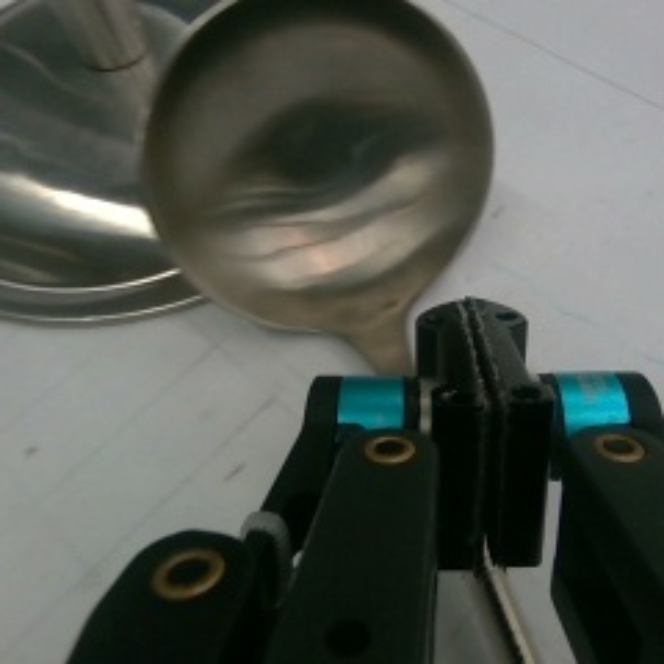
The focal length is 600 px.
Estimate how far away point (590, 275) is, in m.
0.140
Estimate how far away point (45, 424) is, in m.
0.126
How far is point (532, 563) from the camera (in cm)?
7.7
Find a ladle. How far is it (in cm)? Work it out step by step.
Location: (319, 136)
Edges: (158, 87), (474, 222)
Apparent span = sqrt((474 - 158)**2 + (222 - 87)**2) = 344 px
Physical span ~ 6.2 cm
Distance = focal length * physical span / apparent span = 600 * 6.2 / 344 = 10.8 cm
